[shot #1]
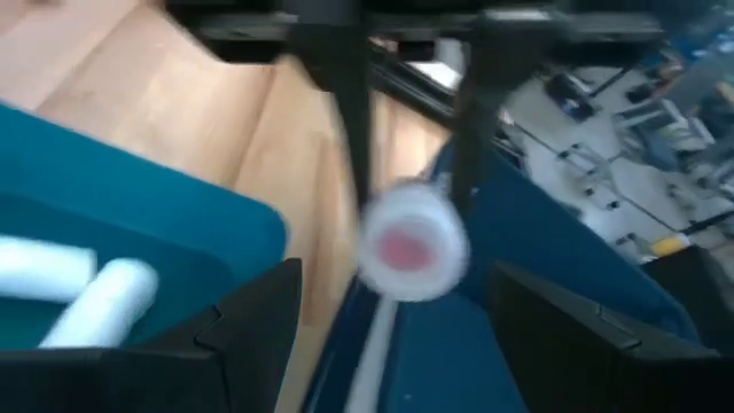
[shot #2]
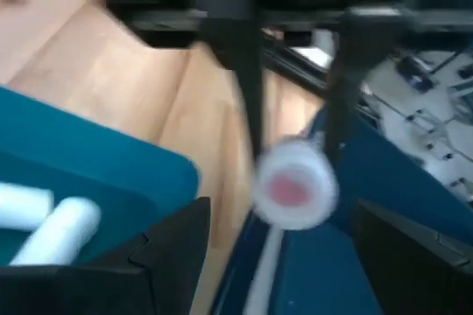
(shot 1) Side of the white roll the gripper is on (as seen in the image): right
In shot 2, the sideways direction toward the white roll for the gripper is left.
